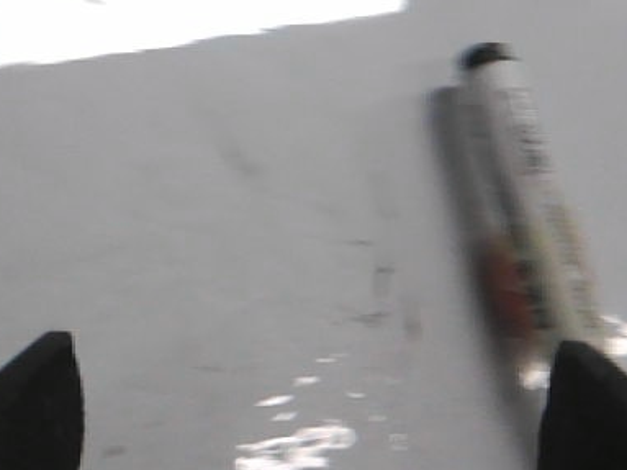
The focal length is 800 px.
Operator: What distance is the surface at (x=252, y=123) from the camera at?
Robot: 0.213 m.
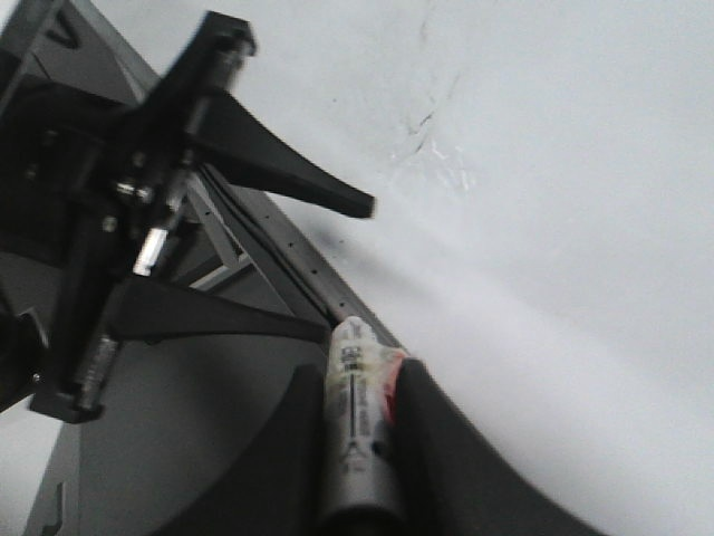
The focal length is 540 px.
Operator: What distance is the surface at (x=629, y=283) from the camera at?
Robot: 0.233 m.
